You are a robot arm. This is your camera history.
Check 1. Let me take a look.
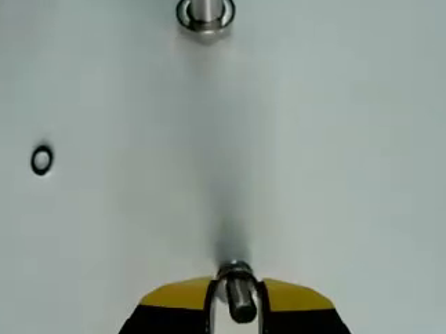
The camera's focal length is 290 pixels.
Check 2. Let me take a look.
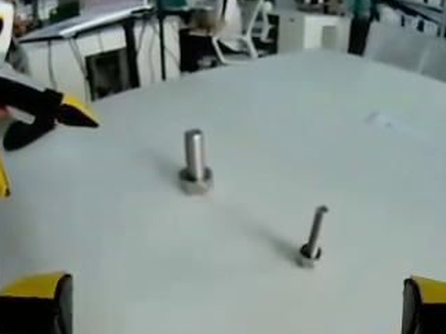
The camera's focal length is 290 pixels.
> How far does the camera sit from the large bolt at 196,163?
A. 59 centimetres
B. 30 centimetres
B. 30 centimetres
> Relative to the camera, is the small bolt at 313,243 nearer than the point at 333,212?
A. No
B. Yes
B. Yes
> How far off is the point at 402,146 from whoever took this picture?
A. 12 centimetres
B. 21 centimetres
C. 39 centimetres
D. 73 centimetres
C. 39 centimetres
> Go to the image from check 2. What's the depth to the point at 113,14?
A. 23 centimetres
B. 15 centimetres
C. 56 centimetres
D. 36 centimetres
C. 56 centimetres
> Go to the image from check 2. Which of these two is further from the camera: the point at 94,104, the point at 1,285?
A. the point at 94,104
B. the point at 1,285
A. the point at 94,104
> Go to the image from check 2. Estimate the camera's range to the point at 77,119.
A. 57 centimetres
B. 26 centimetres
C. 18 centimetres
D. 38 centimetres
B. 26 centimetres
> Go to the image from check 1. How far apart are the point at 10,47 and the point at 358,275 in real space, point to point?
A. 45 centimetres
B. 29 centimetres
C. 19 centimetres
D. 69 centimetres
B. 29 centimetres
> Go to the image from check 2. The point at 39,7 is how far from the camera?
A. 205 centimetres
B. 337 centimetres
B. 337 centimetres
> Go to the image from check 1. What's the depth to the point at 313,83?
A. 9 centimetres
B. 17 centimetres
B. 17 centimetres
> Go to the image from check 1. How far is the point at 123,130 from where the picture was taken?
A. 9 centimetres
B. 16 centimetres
B. 16 centimetres
